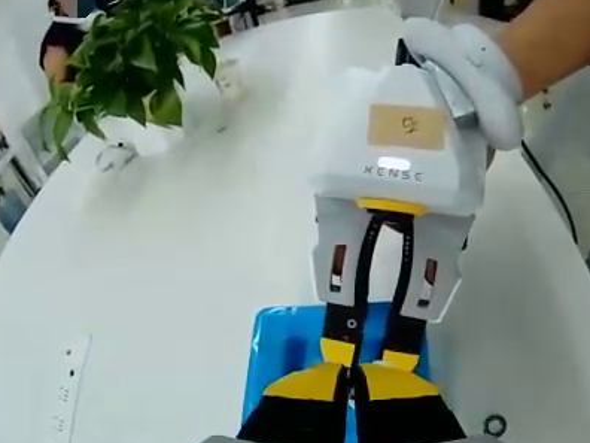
Can you tell me whether the spot at pixel (386, 278) or the spot at pixel (197, 185) is closer to the camera?
Answer: the spot at pixel (386, 278)
How far would I have to move to get from the spot at pixel (228, 181) to the spot at pixel (462, 15) in a straight line?
Answer: 196.9 inches
Between the spot at pixel (462, 15) and the spot at pixel (268, 300), which is nearer the lens?
Answer: the spot at pixel (268, 300)
What distance separates the container at pixel (276, 355) from the camera?
Answer: 9.2 inches
How far from the camera would you say the spot at pixel (228, 181) is?
Answer: 17.9 inches
